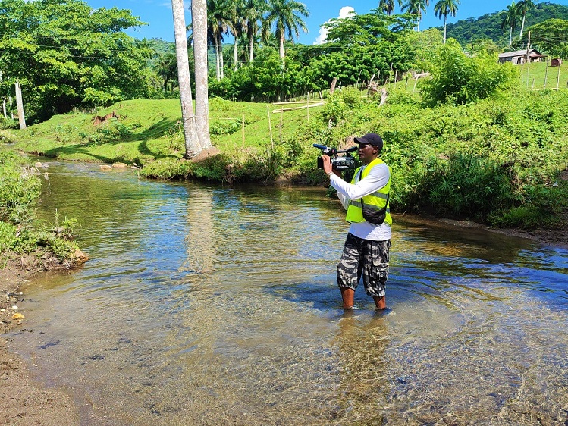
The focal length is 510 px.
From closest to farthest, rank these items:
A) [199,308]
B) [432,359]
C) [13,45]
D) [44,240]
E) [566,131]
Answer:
[432,359]
[199,308]
[44,240]
[566,131]
[13,45]

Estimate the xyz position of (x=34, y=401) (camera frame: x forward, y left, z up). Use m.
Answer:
(4.24, 2.00, -1.51)

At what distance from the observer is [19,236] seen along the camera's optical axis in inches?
326

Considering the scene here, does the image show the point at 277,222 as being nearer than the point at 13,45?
Yes

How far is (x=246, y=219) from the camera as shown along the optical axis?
1279 cm

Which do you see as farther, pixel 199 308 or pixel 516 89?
pixel 516 89

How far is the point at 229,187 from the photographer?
19.3 meters

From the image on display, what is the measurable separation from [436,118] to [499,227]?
685 cm

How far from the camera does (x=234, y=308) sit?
6457 millimetres

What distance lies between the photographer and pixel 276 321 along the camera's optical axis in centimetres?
602

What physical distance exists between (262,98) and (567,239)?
4250 centimetres

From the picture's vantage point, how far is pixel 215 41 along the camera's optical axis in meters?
60.0

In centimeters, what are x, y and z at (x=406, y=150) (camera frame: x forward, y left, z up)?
(1398, -339, 172)

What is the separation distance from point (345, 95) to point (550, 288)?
1842cm

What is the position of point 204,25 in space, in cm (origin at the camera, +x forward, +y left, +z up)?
(2211, 337, 800)

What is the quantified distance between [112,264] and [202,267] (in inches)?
58.4

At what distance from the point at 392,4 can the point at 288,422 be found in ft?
259

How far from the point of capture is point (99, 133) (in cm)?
3490

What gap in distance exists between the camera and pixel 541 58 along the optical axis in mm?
59606

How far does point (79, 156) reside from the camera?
100 ft

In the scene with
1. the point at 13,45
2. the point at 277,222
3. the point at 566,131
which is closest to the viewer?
the point at 277,222

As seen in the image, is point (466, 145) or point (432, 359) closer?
point (432, 359)

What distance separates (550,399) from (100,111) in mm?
41304
